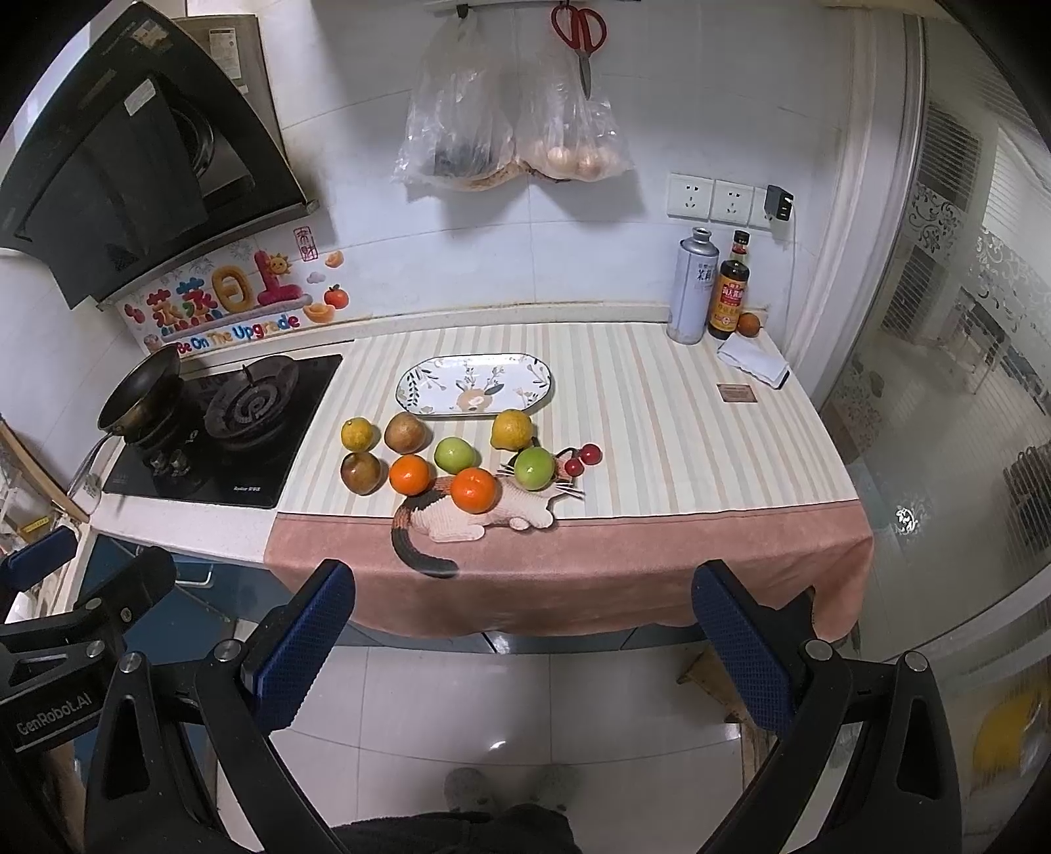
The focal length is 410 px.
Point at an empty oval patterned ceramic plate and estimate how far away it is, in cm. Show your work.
Position in the image: (475, 385)
Endpoints: (394, 388), (554, 383)
Size in pixels = √((554 − 394)² + (388 − 383)²) = 160 px
Real size ≈ 28.9 cm
Depth = focal length × real size ÷ size in pixels = 410 × 28.9 ÷ 160 = 74.1 cm
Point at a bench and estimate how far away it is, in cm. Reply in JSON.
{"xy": [657, 408], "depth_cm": 67.4}
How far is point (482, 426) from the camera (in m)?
0.67
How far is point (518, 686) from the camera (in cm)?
105.8
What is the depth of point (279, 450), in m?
0.67
